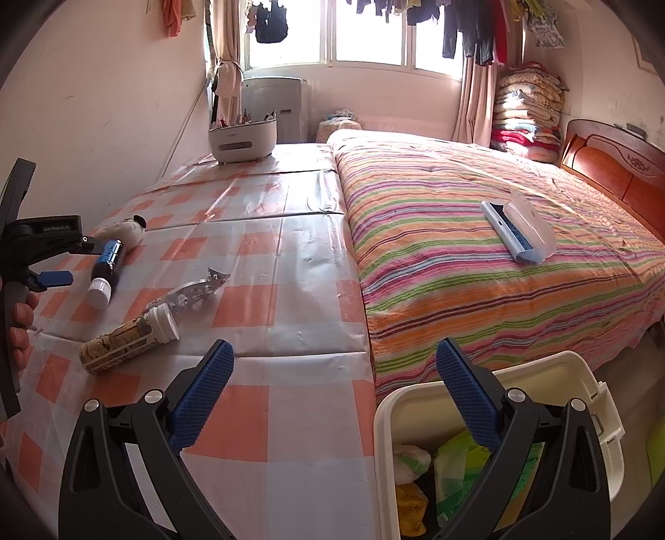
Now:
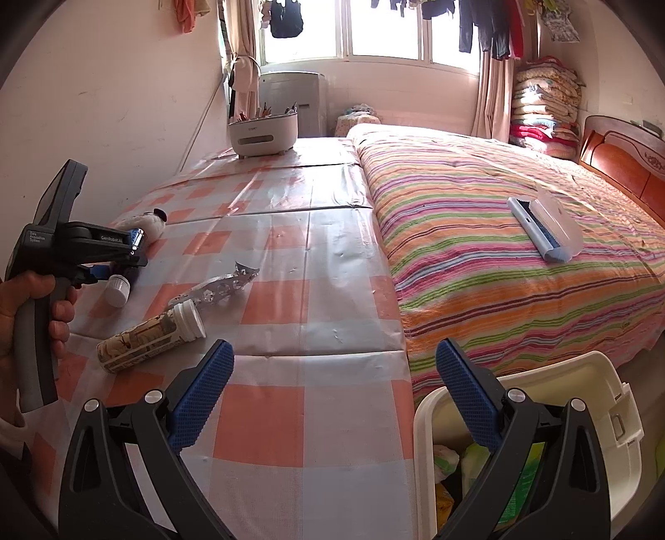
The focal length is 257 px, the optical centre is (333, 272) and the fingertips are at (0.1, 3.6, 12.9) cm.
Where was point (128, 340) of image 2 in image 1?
[107, 342]
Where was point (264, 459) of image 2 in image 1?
[231, 454]
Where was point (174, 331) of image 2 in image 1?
[149, 333]
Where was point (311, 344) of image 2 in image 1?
[277, 346]
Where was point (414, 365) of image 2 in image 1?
[380, 366]
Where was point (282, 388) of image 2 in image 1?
[247, 387]
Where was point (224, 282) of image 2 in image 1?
[197, 286]
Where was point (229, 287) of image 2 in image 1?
[202, 291]
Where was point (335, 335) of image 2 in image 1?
[299, 337]
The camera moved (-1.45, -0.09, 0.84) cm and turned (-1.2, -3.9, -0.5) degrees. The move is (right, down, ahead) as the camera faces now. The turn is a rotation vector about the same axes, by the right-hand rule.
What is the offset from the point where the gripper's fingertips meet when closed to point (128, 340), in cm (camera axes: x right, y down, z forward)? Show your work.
Match in image 1: (107, 342)
Lens distortion: too large to triangulate
Depth ≈ 14.7 cm
Right of the camera ≈ -16.1 cm
Down from the camera ≈ 5.3 cm
Offset = (right, down, depth) − fingertips = (-16.1, 5.3, 14.7) − (0.1, 3.6, 12.9) = (-16.2, 1.7, 1.8) cm
Between the fingers? no
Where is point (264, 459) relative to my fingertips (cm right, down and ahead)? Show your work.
Match in image 1: (231, 454)
Lens distortion: too large to triangulate
Depth ≈ 11.6 cm
Right of the camera ≈ -4.0 cm
Down from the camera ≈ 10.8 cm
Offset = (right, down, depth) − fingertips = (-4.0, 10.8, 11.6) − (0.1, 3.6, 12.9) = (-4.1, 7.2, -1.3) cm
Between the fingers? no
